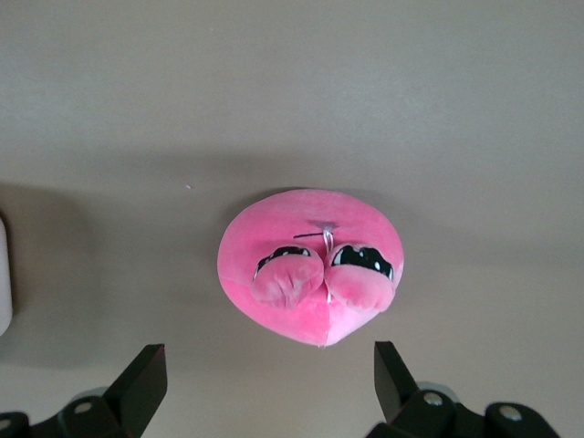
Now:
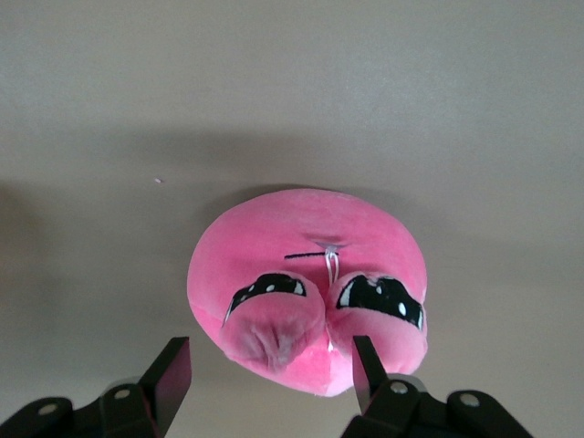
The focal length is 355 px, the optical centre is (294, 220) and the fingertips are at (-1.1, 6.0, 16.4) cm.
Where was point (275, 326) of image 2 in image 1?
[290, 274]
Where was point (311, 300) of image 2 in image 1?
[314, 259]
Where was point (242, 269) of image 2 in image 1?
[262, 247]
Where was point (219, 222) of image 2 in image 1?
[241, 215]
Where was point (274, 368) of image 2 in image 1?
[290, 304]
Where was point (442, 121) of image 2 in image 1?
[413, 134]
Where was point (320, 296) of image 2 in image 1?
[320, 259]
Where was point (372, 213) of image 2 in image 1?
[359, 206]
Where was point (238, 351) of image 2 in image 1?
[265, 295]
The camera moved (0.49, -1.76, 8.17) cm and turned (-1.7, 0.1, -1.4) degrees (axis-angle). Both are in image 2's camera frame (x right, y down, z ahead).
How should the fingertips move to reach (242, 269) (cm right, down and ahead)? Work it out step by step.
In image 1: (262, 247)
Lens distortion: small
With the camera's turn undone = (262, 247) rotated by (1.7, -0.1, 1.4) degrees = (261, 236)
Shift in y = 236 - 269 = -33 px
Pixels from centre = 236 - 220 = 16 px
Depth = (focal length * move down - pixels from centre * move ahead) / shift = (355 * (-1.76) - 16 * 8.17) / (-33) = (-624.8 - 130.72) / (-33) = -755.52 / (-33) = 22.9 cm
Right of the camera = (x - centre x) * depth / focal length = (242 - 294) * 22.9 / 355 = -3.4 cm
Down from the camera = (y - centre y) * depth / focal length = (269 - 220) * 22.9 / 355 = 3.2 cm
Offset = (right, down, depth) - fingertips = (-3.4, 3.2, 22.9) - (-1.1, 6.0, 16.4) = (-2.3, -2.8, 6.5) cm
Between the fingers? no
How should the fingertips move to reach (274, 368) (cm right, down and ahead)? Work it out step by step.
In image 1: (290, 304)
Lens distortion: small
With the camera's turn undone = (290, 304) rotated by (1.7, -0.1, 1.4) degrees = (287, 293)
Shift in y = 293 - 368 = -75 px
Pixels from centre = 293 - 220 = 73 px
Depth = (focal length * move down - pixels from centre * move ahead) / shift = (355 * (-1.76) - 73 * 8.17) / (-75) = (-624.8 - 596.41) / (-75) = -1221.21 / (-75) = 16.3 cm
Right of the camera = (x - centre x) * depth / focal length = (274 - 294) * 16.3 / 355 = -0.9 cm
Down from the camera = (y - centre y) * depth / focal length = (368 - 220) * 16.3 / 355 = 6.8 cm
Offset = (right, down, depth) - fingertips = (-0.9, 6.8, 16.3) - (-1.1, 6.0, 16.4) = (0.2, 0.8, -0.1) cm
Between the fingers? yes
